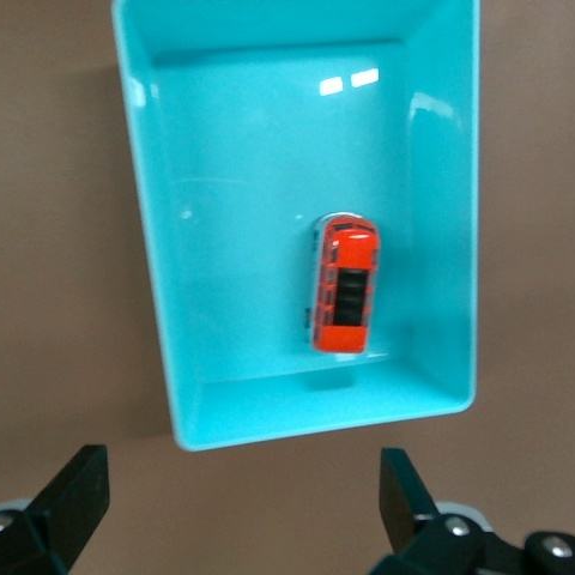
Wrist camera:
Prompt: Figure out whether the blue box @ (279,114) lies left or right of the hand. Reply in plain English.
Response: Right!

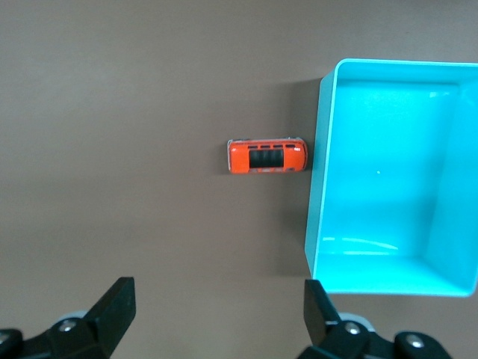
Prompt: Figure out whether the blue box @ (392,221) lies left or right of the hand. Reply in plain English.
Response: Right!

